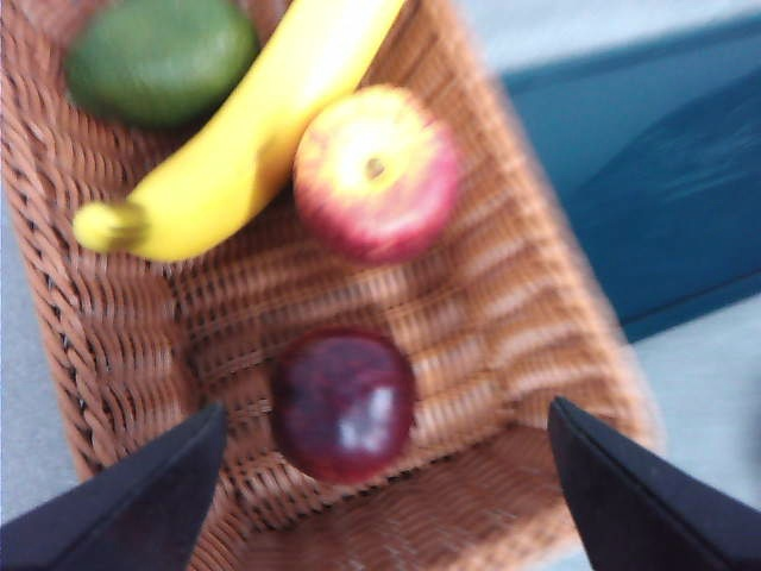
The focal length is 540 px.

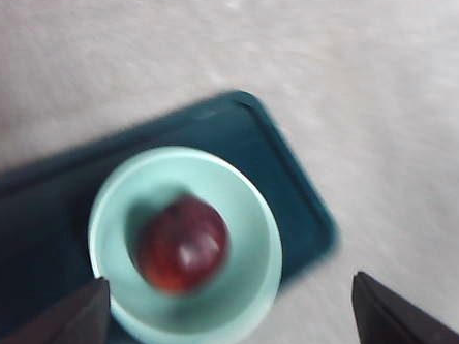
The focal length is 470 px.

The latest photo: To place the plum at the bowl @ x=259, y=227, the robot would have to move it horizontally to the right in the image.
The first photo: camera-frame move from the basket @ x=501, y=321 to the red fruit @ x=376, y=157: 57 mm left, 68 mm up and 36 mm back
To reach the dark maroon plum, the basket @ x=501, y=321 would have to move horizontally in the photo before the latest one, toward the left.
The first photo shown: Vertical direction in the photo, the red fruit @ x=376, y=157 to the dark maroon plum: down.
